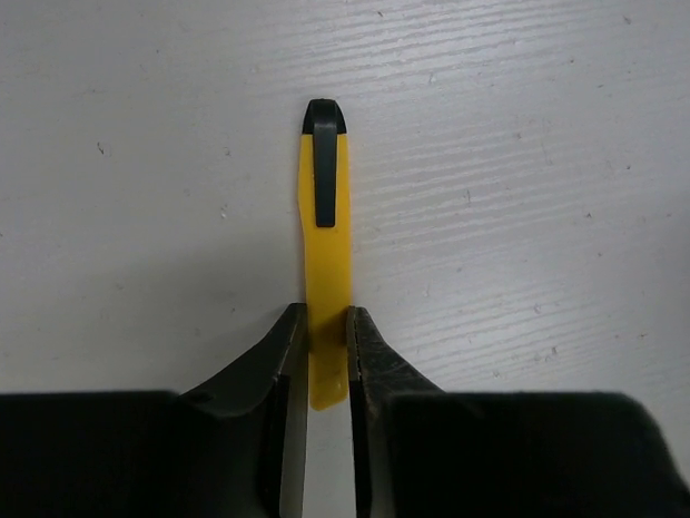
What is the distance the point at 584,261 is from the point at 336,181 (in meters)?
0.09

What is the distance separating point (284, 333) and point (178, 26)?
3.84 inches

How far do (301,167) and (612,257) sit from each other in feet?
0.38

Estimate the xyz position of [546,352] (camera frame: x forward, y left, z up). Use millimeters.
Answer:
(161, -76, -35)

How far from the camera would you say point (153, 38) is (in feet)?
0.43

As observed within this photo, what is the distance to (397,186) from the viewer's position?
0.14 meters

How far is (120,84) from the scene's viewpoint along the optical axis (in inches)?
5.24

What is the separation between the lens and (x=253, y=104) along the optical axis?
137mm

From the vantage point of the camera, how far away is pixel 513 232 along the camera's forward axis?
0.496ft

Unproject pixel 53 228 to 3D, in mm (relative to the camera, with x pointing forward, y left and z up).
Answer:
(140, 94, 10)

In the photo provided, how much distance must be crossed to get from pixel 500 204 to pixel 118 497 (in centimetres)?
14.2

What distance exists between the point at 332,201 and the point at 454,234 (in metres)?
0.04

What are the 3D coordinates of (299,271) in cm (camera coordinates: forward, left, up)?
(14.8, 1.5, -0.4)

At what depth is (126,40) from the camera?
0.13 metres

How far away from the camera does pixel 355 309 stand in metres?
0.14

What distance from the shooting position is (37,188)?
0.450 feet

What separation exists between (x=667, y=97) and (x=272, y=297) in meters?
0.15

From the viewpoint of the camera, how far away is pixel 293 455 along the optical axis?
9.2cm
